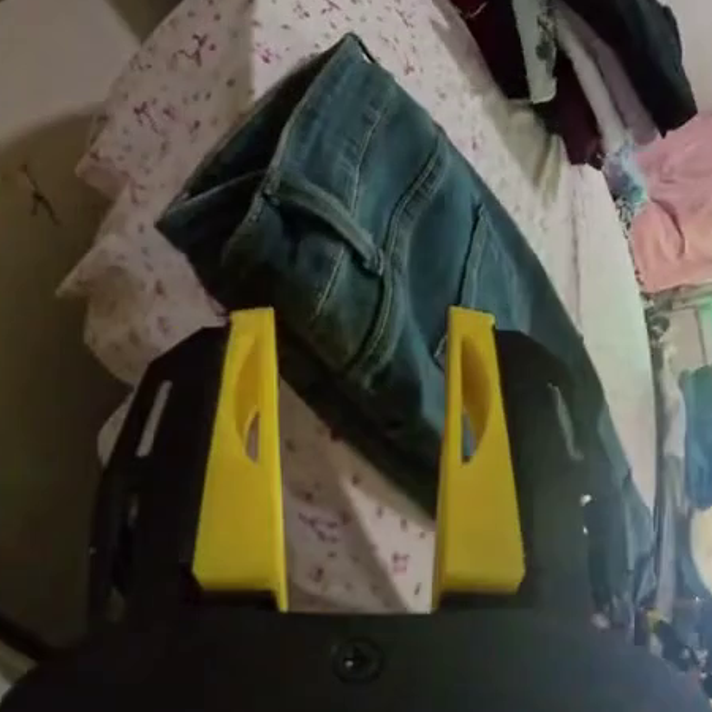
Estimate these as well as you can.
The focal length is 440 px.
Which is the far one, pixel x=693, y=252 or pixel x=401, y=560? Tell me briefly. Pixel x=693, y=252 sits farther back.
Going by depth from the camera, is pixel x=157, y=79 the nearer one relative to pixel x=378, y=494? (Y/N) N
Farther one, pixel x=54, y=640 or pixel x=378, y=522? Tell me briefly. Pixel x=54, y=640.
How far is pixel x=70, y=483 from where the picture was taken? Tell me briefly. 80.3cm from the camera.
